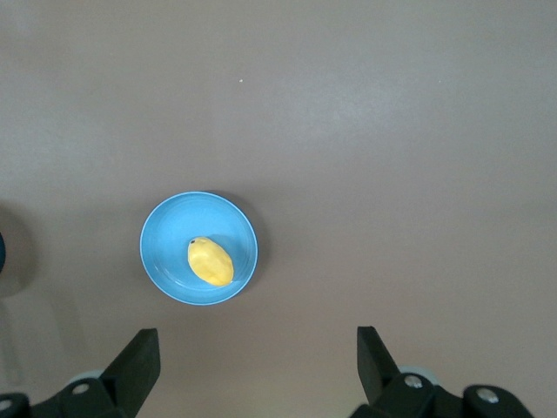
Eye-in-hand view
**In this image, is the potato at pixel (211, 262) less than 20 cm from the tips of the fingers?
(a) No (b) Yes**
(a)

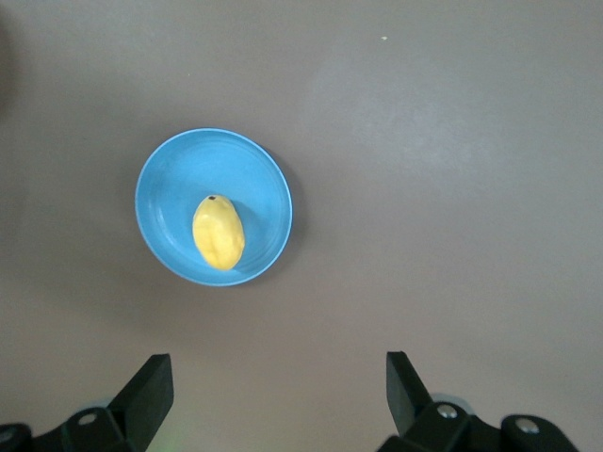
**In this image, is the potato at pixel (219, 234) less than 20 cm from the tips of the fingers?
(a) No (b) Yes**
(a)

